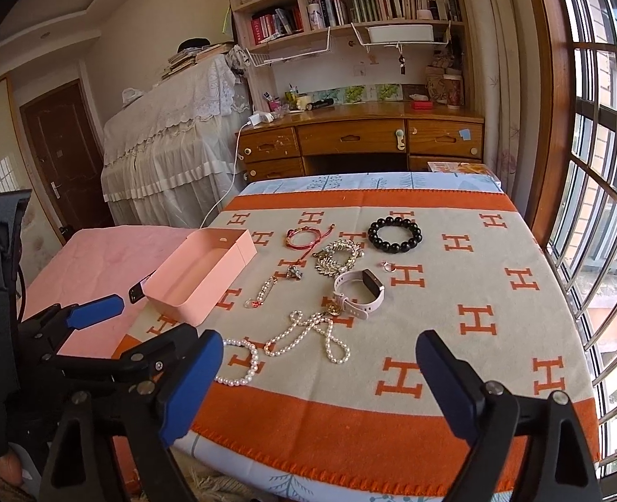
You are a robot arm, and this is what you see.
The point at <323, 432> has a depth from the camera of 203 mm.
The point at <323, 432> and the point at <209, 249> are 391 mm apart.
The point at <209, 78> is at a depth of 1178 mm.
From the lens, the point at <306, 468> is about 177 mm away.
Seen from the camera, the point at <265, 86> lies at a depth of 1378 mm.
